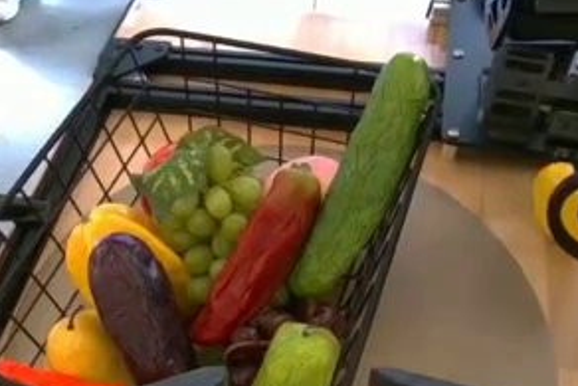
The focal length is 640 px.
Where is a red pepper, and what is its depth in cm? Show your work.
Location: (252, 278)
Edge pixels: (215, 343), (311, 172)
Apparent size = √((311 - 215)² + (343 - 172)²) = 196 px
Physical size ≈ 12.4 cm
Depth = focal length · physical size / apparent size = 640 · 12.4 / 196 = 40.5 cm
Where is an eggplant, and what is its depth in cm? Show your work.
Location: (129, 282)
Edge pixels: (101, 319), (171, 295)
Apparent size = √((171 - 101)² + (319 - 295)²) = 74 px
Physical size ≈ 4.1 cm
Depth = focal length · physical size / apparent size = 640 · 4.1 / 74 = 35.5 cm
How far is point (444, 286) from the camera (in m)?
0.475
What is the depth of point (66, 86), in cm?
193.7
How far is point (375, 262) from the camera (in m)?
0.361
